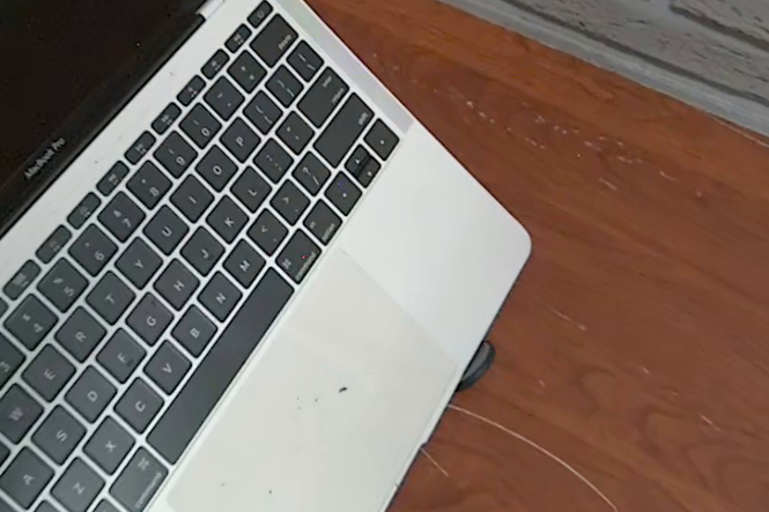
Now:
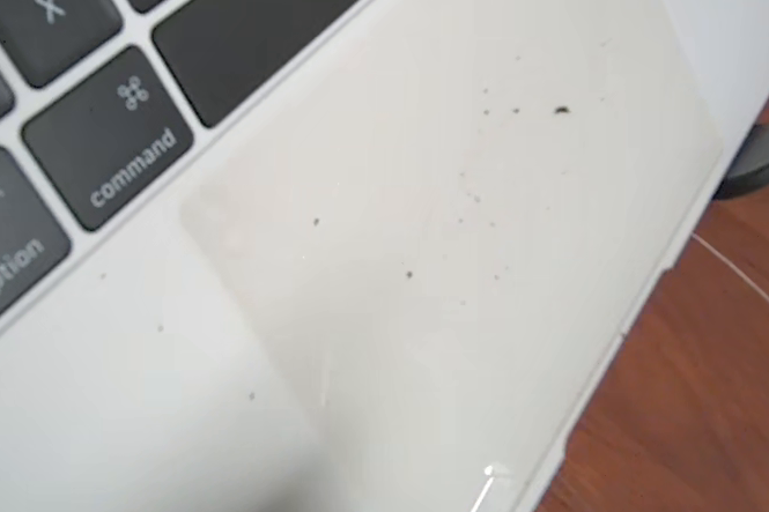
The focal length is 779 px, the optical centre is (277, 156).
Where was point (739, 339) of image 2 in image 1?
[565, 507]
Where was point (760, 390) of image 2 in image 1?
out of view
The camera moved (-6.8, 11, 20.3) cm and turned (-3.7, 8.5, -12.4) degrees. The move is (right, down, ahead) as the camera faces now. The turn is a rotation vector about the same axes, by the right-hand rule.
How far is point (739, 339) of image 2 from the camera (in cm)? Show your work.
In image 1: (565, 507)
Lens distortion: small, but non-square pixels can throw off triangulation
Estimated depth ≈ 19.3 cm
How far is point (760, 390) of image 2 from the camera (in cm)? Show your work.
In image 1: out of view, so can't triangulate
Estimated depth ≈ 18.7 cm
